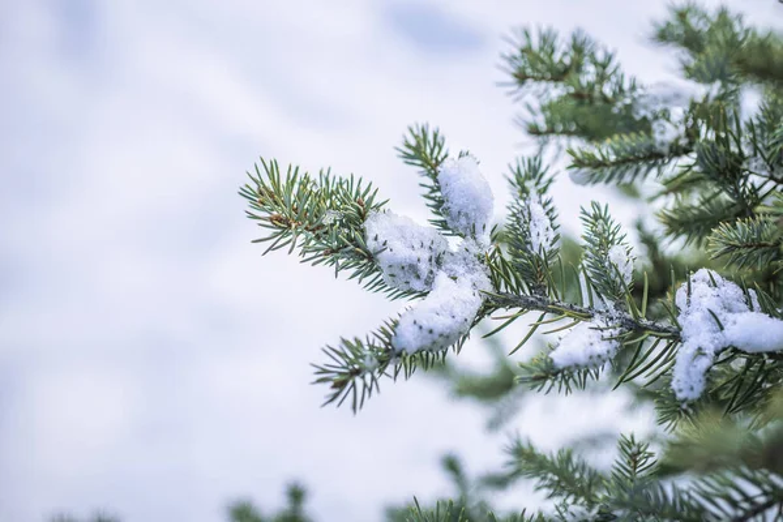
Prompt: How much is the width of the snow patch at column 439, row 316?
Response: 2.6 cm

Prompt: Give the depth of the snow patch at column 439, row 316 relative to the camera.
Response: 39.1 cm

Prompt: Sanity check: how long is the snow patch at column 439, row 316 really?
Response: 4.9 cm

